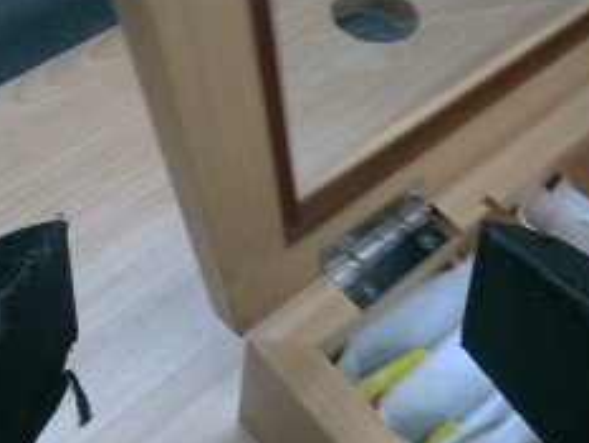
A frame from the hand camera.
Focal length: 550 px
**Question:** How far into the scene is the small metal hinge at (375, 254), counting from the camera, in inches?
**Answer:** 5.7

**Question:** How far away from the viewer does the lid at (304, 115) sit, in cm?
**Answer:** 26.9

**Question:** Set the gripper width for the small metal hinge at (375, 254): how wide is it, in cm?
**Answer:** 1.7

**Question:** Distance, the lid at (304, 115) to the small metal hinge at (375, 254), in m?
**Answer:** 0.143

